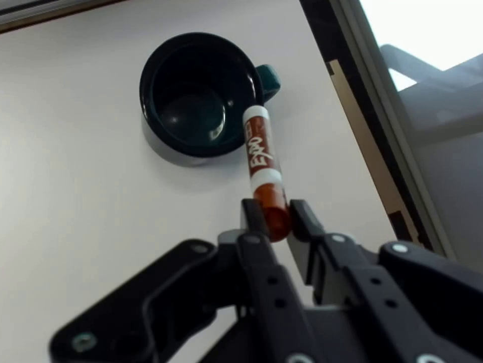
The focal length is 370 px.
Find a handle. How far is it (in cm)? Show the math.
Pixel: (268, 83)
Endpoints: (265, 64), (273, 96)
Size in pixels = √((273 - 265)² + (96 - 64)²) = 33 px
True size ≈ 3.0 cm
Depth = focal length · true size / size in pixels = 370 · 3.0 / 33 = 33.6 cm
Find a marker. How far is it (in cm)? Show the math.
Pixel: (259, 145)
Endpoints: (250, 176), (279, 170)
Size in pixels = √((279 - 250)² + (176 - 170)²) = 30 px
True size ≈ 1.5 cm
Depth = focal length · true size / size in pixels = 370 · 1.5 / 30 = 18.5 cm
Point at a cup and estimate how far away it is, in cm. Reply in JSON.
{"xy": [147, 101], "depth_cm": 29.1}
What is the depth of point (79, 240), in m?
0.356
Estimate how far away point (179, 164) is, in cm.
38.0
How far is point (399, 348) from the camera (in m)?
0.073
